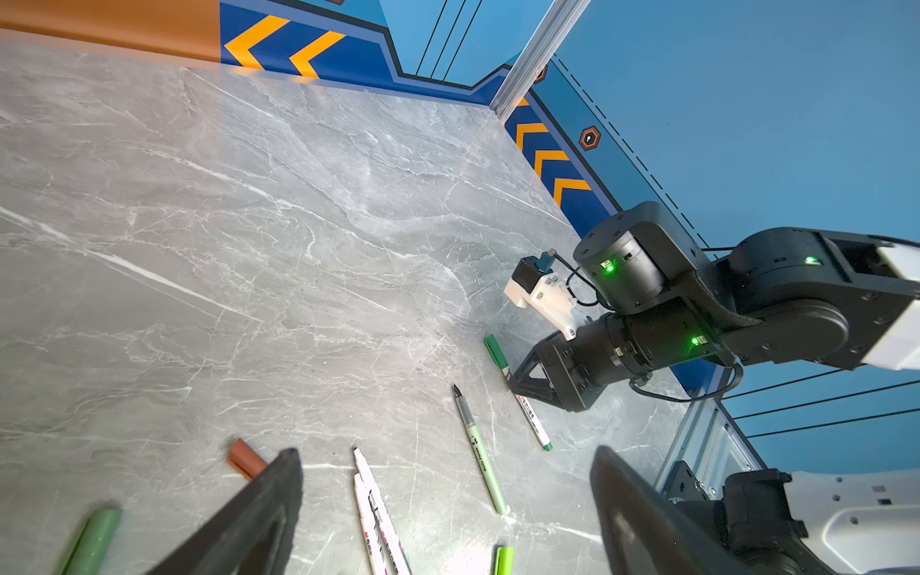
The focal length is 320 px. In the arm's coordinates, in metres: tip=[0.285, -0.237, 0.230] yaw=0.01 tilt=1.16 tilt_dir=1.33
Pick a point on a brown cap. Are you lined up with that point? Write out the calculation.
Brown cap: pixel (245, 458)
Where the gripper would land if lowered vertically: (306, 510)
Error right in the picture ~ -0.051 m
Error up in the picture ~ 0.029 m
Picture right, in the arm's axes = (cos(yaw), sin(yaw)) = (cos(0.01), sin(0.01)) = (1.000, 0.010)
Picture up, in the arm's axes = (-sin(yaw), cos(yaw)) = (-0.010, 1.000)
Move = error right * picture right + error up * picture up = -0.051 * (1.000, 0.010) + 0.029 * (-0.010, 1.000) = (-0.051, 0.028) m
Goal = tip + move = (0.285, -0.237) + (-0.051, 0.028) = (0.234, -0.209) m
Distance to move = sqrt((-0.051)**2 + 0.028**2) = 0.058 m
Lined up (within 0.02 m)? 0.058 >= 0.02, so no
